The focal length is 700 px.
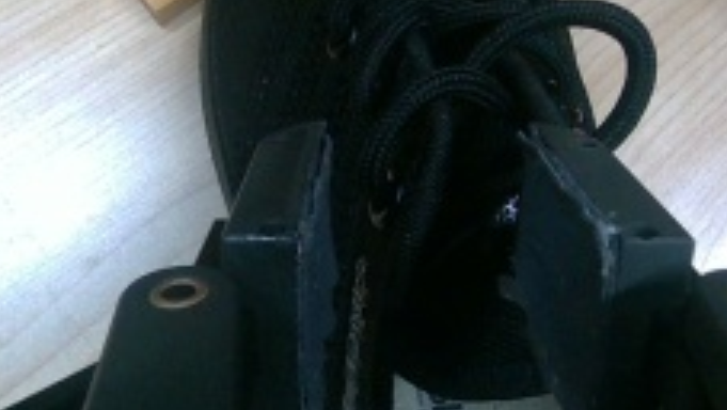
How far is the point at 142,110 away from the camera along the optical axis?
0.216 metres

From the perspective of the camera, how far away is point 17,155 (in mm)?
210

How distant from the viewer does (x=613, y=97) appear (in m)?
0.229

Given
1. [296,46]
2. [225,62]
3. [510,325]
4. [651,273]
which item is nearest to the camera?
[651,273]

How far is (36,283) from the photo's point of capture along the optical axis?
0.663 ft

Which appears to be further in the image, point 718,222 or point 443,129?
point 718,222

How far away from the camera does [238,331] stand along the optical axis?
0.069 metres

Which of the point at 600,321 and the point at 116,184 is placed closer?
the point at 600,321

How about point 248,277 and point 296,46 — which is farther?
point 296,46

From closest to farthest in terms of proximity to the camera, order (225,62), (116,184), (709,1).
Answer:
(225,62), (116,184), (709,1)

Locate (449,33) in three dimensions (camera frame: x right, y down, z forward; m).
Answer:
(0.016, -0.032, 0.128)

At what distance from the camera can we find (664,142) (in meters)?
0.228

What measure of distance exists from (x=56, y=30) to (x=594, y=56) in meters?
0.178

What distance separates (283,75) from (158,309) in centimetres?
10.2

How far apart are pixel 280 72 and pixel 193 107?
6.2 cm

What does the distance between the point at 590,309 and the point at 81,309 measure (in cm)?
16.3

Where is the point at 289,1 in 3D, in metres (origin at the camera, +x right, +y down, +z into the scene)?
(-0.018, -0.049, 0.165)

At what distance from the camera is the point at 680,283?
7.6cm

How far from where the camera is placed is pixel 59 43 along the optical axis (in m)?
0.219

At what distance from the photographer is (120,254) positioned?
0.206 metres

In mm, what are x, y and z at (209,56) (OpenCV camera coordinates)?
(-43, -42, 191)

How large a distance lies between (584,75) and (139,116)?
0.146 meters
